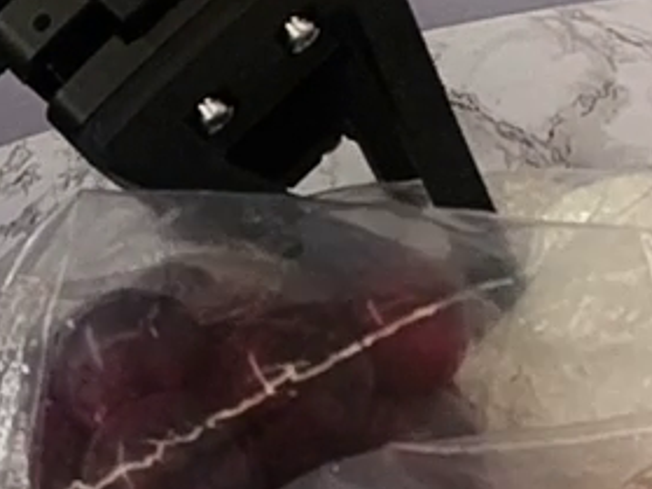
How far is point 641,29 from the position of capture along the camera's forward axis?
1.480ft

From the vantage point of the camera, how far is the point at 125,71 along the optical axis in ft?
0.45

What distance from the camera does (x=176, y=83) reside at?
136 millimetres

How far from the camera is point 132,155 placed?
5.34 inches

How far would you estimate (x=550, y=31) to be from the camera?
462 mm

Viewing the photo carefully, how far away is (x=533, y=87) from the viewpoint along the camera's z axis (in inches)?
15.94

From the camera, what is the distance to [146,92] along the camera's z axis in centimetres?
13.5

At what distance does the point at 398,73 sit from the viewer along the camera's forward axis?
14.7 centimetres

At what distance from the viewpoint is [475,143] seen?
0.37 meters
